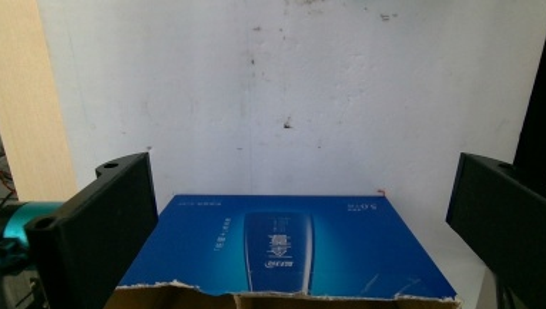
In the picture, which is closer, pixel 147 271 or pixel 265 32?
pixel 147 271

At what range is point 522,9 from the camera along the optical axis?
301 mm

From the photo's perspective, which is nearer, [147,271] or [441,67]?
[147,271]

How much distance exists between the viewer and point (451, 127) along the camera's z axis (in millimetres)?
336

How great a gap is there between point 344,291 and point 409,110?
0.690 feet

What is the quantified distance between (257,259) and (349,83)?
20.0 cm

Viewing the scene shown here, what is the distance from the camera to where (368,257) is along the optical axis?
0.801ft

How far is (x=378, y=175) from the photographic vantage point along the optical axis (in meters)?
0.352

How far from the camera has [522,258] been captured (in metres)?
0.075

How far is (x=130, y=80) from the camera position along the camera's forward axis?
0.324m

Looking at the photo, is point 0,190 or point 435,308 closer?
point 435,308

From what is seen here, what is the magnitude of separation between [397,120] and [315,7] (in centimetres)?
14.4

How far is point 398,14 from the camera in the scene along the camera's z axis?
0.996ft

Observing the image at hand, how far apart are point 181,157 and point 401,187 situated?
25.3 cm

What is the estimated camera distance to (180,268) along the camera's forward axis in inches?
9.06

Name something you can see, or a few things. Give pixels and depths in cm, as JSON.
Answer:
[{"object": "box", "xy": [285, 248], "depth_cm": 25.4}]

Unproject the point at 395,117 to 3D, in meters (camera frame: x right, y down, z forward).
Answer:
(0.132, -0.040, 0.332)

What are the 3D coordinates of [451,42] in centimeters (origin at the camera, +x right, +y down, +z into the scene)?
(17.9, -11.3, 31.0)
